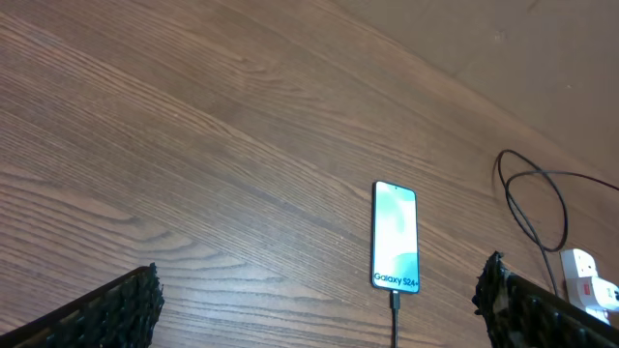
remaining TCP advance to the phone in meters? 0.326 m more.
Left of the end effector or right of it, where's the phone? Hmm, right.
